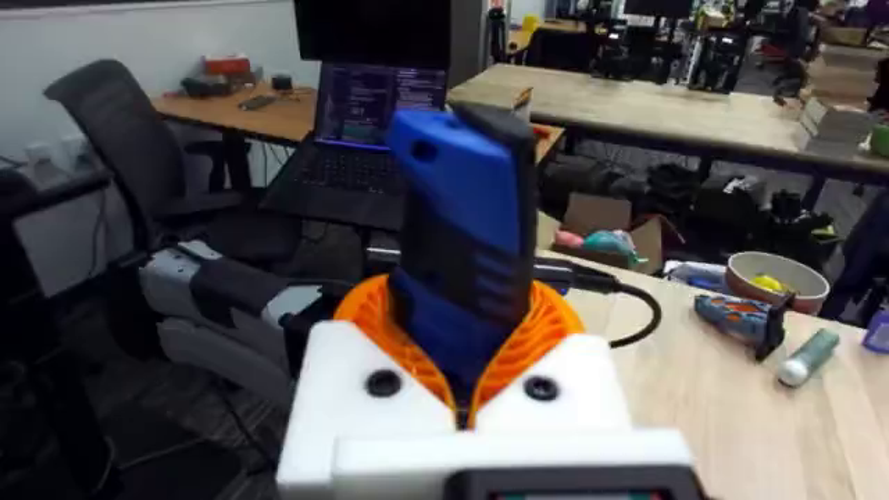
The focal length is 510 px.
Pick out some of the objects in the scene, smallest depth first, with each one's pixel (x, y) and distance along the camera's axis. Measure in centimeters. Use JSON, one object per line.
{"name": "green tube", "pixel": [817, 350], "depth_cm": 67.0}
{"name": "yellow object", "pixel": [764, 281], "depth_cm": 87.0}
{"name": "blue crumpled packet", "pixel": [620, 242], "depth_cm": 101.5}
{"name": "black laptop", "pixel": [345, 172], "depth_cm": 112.0}
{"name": "cardboard box", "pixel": [586, 214], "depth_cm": 121.2}
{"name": "black office chair", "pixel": [146, 161], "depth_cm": 158.0}
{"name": "cardboard box", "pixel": [842, 74], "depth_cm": 207.4}
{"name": "red box", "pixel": [229, 64], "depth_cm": 217.9}
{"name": "black office chair", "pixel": [552, 49], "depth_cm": 403.6}

